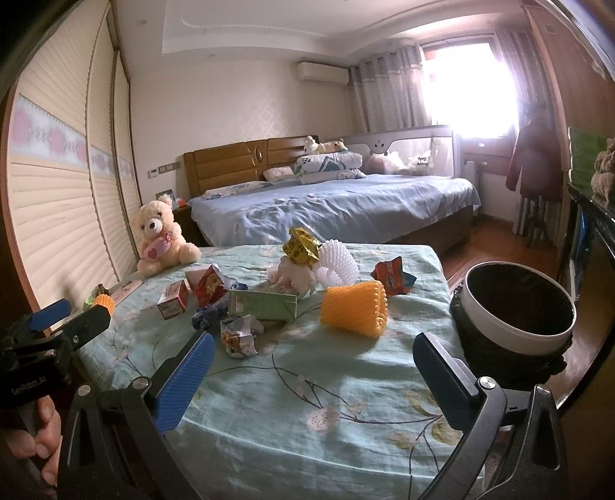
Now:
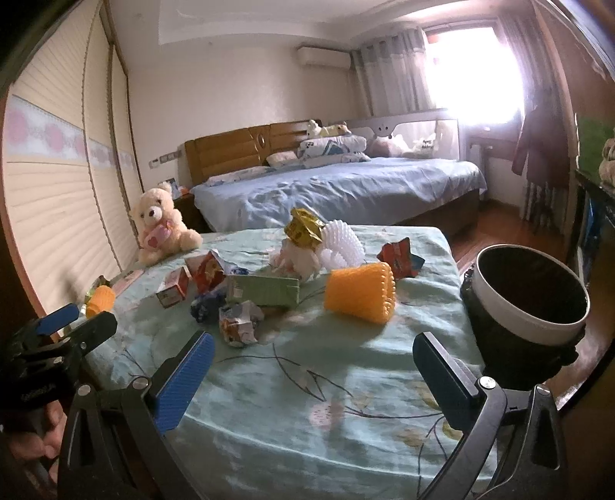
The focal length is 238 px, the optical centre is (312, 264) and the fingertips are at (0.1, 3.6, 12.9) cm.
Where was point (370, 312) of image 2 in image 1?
[364, 327]
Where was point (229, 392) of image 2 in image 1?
[230, 400]
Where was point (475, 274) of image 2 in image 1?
[464, 291]
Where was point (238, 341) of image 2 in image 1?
[239, 352]
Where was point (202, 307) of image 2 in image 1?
[204, 319]
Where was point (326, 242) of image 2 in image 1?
[323, 260]
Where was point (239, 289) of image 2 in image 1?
[240, 303]
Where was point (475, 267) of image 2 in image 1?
[464, 284]
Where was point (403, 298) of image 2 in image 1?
[395, 314]
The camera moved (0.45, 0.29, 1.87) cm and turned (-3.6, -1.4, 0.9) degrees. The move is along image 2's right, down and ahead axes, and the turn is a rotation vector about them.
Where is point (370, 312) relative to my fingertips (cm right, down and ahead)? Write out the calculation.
Match in image 1: (364, 327)
Lens distortion: small
Without the rotation = (364, 327) rotated by (3.6, 1.4, -0.9) degrees = (370, 311)
Shift in y = 311 - 312 = -1 px, too small to triangulate
Depth: about 25.0 cm
Right of the camera: about 6.4 cm
Down from the camera: about 5.3 cm
Offset = (right, down, depth) - fingertips = (6.4, 5.3, 25.0) - (0.1, 3.6, 12.9) = (6.3, 1.7, 12.1) cm
Between the fingers? no
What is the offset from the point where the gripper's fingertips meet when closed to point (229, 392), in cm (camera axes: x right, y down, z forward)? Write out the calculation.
Match in image 1: (230, 400)
Lens distortion: large, but it mostly cancels out here
Without the rotation = (230, 400) rotated by (3.6, 1.4, -0.9) degrees = (241, 381)
Shift in x = 241 - 229 = 12 px
Pixels from centre = 241 - 312 = -71 px
Depth = (focal length * move right - pixels from centre * move ahead) / shift = (238 * 0.45 - (-71) * 1.87) / 12 = (107.1 - (-132.77)) / 12 = 239.87 / 12 = 20.0 cm
Right of the camera: about -8.2 cm
Down from the camera: about 12.7 cm
Offset = (right, down, depth) - fingertips = (-8.2, 12.7, 20.0) - (0.1, 3.6, 12.9) = (-8.3, 9.1, 7.1) cm
Between the fingers? no
